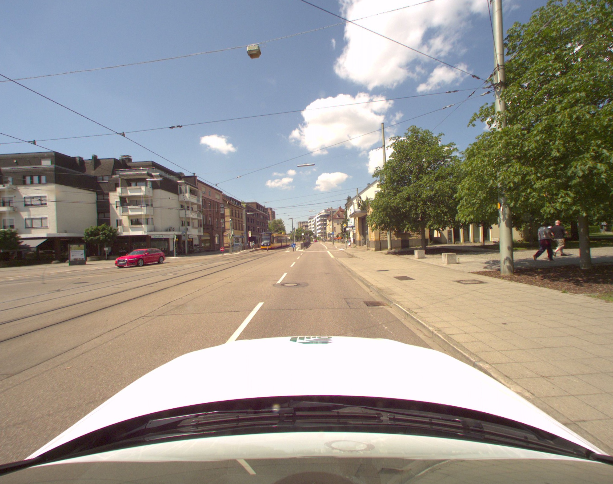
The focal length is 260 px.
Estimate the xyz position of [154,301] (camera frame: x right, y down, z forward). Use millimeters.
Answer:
(-4307, 1665, 7396)

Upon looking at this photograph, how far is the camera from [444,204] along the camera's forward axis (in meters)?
16.4

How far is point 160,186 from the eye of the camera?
39073 mm

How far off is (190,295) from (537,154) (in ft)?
35.0

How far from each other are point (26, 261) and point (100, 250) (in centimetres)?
883

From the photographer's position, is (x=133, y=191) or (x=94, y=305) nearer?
(x=94, y=305)

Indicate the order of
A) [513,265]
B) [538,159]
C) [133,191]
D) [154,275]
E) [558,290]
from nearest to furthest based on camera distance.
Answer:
1. [558,290]
2. [538,159]
3. [513,265]
4. [154,275]
5. [133,191]

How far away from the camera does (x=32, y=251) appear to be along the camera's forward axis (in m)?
30.2

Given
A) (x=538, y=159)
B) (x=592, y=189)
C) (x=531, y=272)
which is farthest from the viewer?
(x=531, y=272)

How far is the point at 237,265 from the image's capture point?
18633mm

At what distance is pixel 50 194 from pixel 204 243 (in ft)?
80.1

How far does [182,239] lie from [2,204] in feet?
70.1

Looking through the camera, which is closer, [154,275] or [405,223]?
[154,275]

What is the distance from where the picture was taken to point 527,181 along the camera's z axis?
6.79 meters

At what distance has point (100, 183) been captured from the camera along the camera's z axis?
128 feet

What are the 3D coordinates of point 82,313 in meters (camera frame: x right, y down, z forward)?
(-5.51, 1.74, 6.42)

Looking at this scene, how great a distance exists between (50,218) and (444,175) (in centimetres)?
4490

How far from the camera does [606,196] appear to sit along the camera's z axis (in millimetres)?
6227

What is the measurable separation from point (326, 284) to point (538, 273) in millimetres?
6785

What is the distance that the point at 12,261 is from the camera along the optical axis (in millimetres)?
30555

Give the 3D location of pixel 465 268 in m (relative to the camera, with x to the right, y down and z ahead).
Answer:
(6.50, 1.06, 10.53)

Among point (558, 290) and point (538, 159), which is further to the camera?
point (538, 159)

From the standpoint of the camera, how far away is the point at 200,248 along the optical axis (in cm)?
5000
